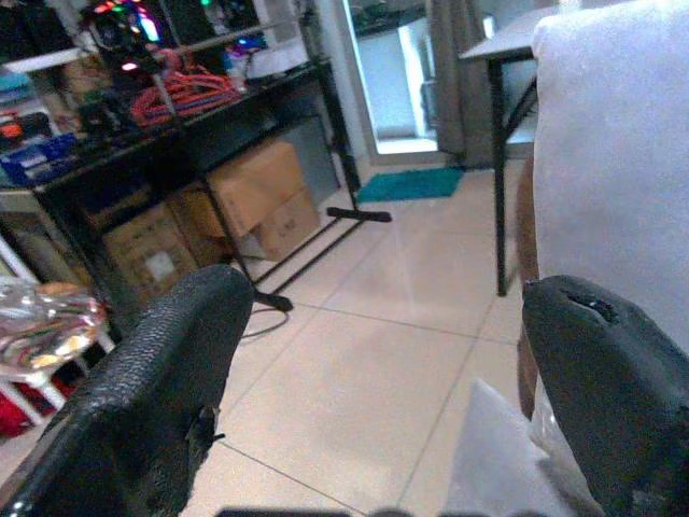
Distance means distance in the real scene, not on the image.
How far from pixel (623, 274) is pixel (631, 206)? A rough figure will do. About 4 centimeters, straight-line.
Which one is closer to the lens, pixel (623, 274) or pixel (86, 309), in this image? Pixel (623, 274) is closest.
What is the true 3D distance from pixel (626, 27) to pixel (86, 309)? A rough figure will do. Roughly 141 centimeters.
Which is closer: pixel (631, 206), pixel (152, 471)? Pixel (152, 471) is closer to the camera.
